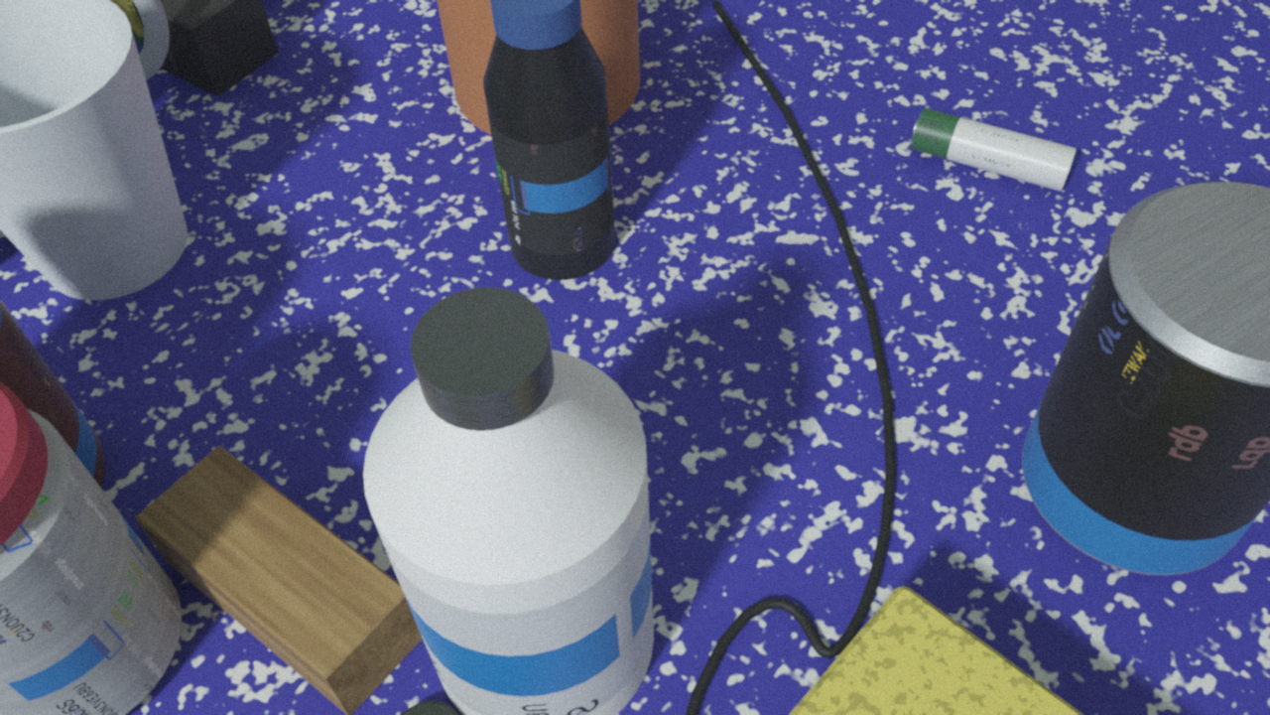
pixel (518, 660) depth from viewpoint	11.6 inches
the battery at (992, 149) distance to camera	18.7 inches
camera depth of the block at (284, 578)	13.6 inches
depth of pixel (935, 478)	15.6 inches
